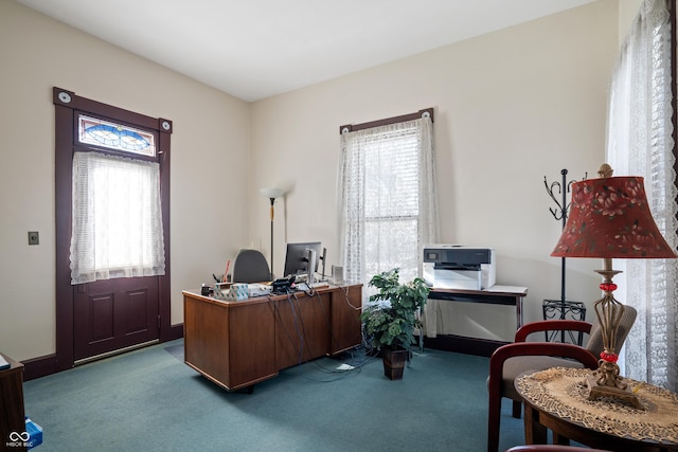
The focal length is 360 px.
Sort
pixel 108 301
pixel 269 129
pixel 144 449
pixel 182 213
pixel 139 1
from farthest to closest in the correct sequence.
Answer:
1. pixel 269 129
2. pixel 182 213
3. pixel 108 301
4. pixel 139 1
5. pixel 144 449

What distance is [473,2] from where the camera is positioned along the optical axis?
306 centimetres

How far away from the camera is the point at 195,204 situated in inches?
176

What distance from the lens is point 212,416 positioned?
2375 mm

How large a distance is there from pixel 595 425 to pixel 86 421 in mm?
2798

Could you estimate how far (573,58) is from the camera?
10.3 ft

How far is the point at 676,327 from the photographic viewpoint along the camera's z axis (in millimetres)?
1491

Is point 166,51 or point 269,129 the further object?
point 269,129

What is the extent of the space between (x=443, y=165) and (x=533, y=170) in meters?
0.84

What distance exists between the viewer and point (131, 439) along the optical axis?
6.93 ft

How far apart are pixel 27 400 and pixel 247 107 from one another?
417 cm

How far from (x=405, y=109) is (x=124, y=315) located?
3738mm

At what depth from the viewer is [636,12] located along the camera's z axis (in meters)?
2.38

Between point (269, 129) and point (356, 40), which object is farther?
point (269, 129)

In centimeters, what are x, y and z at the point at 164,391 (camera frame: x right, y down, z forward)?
(-136, 129, 277)

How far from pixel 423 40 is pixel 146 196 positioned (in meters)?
3.39

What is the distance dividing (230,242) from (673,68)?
4.61 metres

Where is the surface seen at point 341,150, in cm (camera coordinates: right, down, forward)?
(3, -91, 430)

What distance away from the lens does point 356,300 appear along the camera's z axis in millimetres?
3672

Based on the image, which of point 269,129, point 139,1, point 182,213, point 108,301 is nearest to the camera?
point 139,1

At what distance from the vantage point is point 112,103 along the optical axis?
369 cm

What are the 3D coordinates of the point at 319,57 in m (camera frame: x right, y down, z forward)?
(-0.22, -1.89, 4.01)
